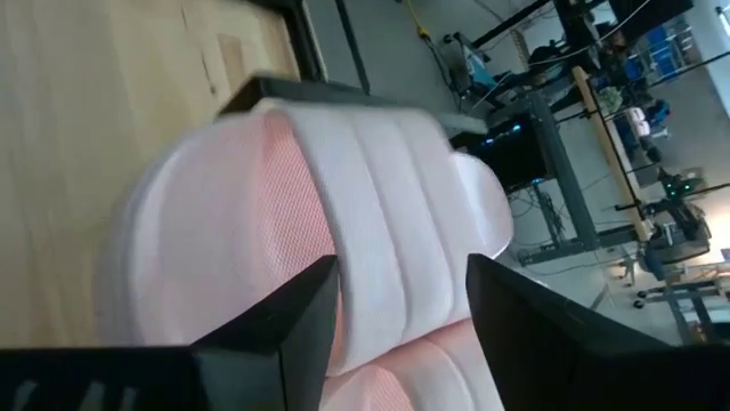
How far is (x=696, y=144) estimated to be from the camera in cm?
378.5

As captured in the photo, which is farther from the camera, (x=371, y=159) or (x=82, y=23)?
(x=82, y=23)

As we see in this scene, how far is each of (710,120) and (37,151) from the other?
510.6 cm

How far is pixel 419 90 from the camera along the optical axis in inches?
99.77

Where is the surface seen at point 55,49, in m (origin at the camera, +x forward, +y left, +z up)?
(0.247, 0.216, 0.106)

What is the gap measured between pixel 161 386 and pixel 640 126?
9.955ft

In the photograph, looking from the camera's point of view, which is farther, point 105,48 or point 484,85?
point 484,85

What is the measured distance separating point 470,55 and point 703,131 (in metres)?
2.73

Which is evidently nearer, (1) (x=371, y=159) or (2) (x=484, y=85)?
(1) (x=371, y=159)

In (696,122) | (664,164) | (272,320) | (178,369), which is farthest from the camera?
(696,122)

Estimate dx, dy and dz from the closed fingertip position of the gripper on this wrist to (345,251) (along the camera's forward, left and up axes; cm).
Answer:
(0.0, 1.9, 0.5)

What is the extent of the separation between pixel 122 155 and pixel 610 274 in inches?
205.26

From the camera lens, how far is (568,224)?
9.312ft

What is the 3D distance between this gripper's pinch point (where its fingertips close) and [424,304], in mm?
26

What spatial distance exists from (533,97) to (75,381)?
9.691 ft

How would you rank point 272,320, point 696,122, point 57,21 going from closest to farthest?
1. point 272,320
2. point 57,21
3. point 696,122

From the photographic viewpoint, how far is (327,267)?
0.10 metres

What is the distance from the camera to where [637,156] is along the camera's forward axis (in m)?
2.50

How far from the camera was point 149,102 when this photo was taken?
28.3 cm

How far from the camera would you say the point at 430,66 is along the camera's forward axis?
9.181 ft

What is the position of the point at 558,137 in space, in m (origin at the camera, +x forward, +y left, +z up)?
(2.575, -1.294, 0.481)

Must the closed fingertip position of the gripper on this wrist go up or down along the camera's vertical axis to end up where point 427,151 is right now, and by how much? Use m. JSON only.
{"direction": "up", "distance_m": 0.042}

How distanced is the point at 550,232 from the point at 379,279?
3084 mm

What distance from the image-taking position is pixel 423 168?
0.15 m

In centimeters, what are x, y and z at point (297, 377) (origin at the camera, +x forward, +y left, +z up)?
(6.7, 1.4, -3.1)

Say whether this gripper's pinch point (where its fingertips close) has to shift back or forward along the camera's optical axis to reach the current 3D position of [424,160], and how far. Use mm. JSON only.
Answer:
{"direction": "forward", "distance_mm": 44}

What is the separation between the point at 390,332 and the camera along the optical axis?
11.9 cm
